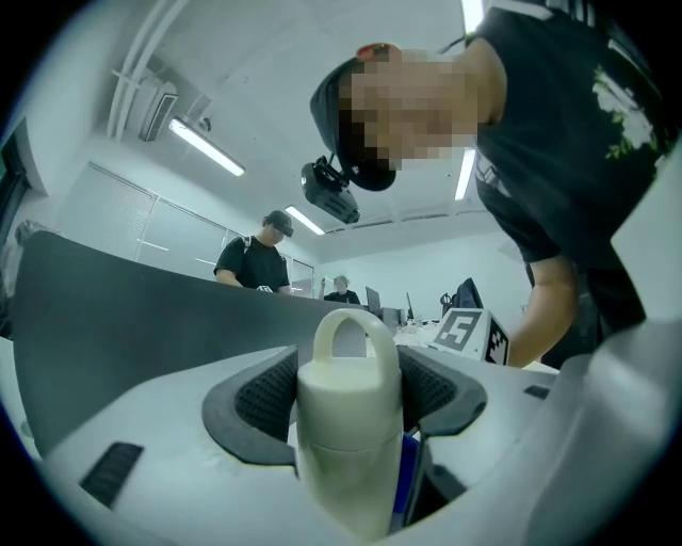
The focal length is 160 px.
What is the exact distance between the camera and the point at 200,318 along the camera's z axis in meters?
0.145

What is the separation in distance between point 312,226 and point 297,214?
48.7cm

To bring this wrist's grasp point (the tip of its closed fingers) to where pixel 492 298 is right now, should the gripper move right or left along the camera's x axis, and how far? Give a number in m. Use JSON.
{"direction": "right", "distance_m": 3.210}

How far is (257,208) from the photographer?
9.278 feet

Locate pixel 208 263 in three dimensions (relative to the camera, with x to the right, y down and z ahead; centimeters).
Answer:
(-197.1, -11.7, 192.3)

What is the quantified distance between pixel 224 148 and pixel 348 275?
3830mm

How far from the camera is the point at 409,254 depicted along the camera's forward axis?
12.387 feet

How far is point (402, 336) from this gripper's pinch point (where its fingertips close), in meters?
1.282

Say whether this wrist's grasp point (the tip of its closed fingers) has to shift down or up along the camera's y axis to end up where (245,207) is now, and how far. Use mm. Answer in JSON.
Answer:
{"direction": "up", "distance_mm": 1248}

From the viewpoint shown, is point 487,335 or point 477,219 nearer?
point 487,335

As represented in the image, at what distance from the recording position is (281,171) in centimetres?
262.1

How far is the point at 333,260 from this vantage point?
4560 millimetres

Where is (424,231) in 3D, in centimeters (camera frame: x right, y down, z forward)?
(201.8, -101.1, 374.8)

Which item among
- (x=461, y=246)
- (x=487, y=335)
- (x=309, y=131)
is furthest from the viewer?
(x=461, y=246)

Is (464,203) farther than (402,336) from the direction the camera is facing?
Yes

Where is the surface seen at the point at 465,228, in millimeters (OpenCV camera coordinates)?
(2938, -1056, 3318)

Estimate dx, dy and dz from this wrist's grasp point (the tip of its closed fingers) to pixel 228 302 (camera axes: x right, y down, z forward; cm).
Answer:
(-15.9, -1.4, 7.2)

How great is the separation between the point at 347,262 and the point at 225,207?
3.100m

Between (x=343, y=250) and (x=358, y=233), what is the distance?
65.0 cm

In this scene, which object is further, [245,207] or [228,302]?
[245,207]

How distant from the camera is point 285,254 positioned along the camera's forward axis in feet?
11.365

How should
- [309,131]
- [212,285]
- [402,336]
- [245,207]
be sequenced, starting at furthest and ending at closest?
[245,207], [309,131], [402,336], [212,285]

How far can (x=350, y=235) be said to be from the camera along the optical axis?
15.056ft

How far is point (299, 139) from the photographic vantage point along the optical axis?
80.65 inches

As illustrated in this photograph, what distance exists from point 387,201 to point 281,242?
2.582 metres

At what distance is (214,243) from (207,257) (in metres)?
0.253

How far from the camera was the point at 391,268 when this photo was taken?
386.9cm
